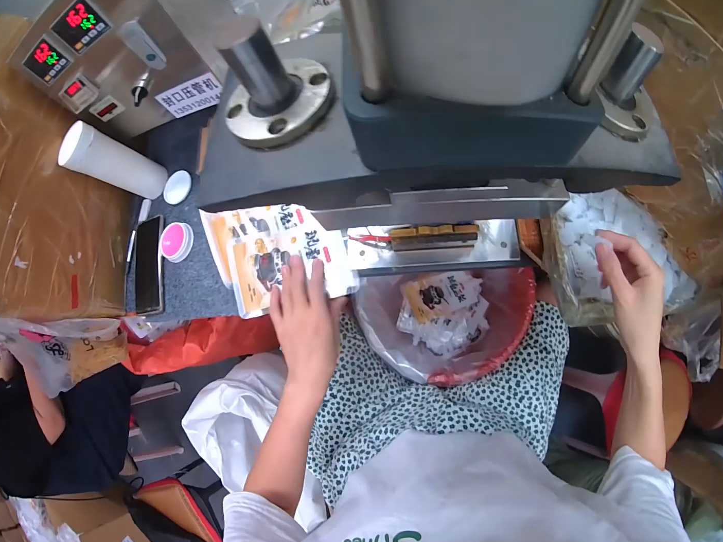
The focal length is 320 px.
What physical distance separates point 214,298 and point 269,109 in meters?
0.347

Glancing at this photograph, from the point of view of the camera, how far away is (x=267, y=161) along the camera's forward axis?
0.414 ft

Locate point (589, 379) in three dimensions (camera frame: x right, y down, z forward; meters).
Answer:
(0.570, 0.267, 0.606)

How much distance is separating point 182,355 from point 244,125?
0.602 m

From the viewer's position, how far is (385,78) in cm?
8.4

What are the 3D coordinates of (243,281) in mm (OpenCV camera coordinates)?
(-155, 13, 395)

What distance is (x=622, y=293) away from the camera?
207mm

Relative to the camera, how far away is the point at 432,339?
71.9 cm

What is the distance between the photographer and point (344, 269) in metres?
0.392

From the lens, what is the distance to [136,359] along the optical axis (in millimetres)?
637

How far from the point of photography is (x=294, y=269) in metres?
0.386

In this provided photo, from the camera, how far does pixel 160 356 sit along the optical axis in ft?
1.986

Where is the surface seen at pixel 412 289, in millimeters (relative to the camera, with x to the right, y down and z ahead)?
(112, 41, 696)

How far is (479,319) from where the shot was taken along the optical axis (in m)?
0.677

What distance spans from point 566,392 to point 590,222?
796 millimetres

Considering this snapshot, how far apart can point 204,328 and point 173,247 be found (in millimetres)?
242

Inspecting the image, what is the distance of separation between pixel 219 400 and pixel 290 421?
339mm

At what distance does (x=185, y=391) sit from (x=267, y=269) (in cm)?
111.3
